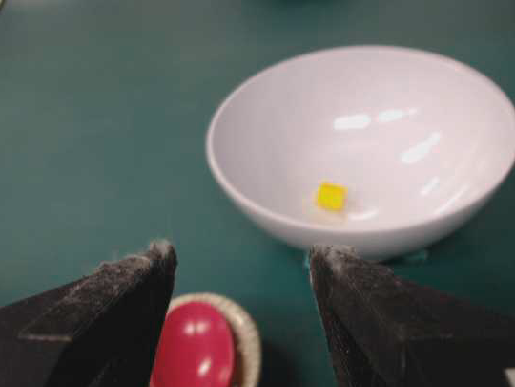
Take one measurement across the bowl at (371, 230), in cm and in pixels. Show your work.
True span ≈ 15.0 cm
Edges: (209, 126), (509, 172)
Apparent span = sqrt((509 - 209)^2 + (172 - 126)^2) = 304 px
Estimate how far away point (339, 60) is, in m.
0.367
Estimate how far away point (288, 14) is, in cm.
55.4
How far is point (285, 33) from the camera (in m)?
0.529
